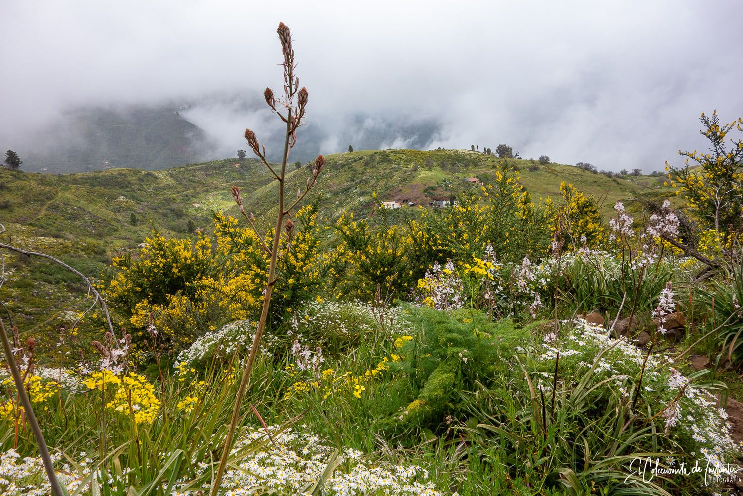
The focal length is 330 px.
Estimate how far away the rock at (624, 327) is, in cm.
422.3
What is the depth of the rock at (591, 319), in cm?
462.9
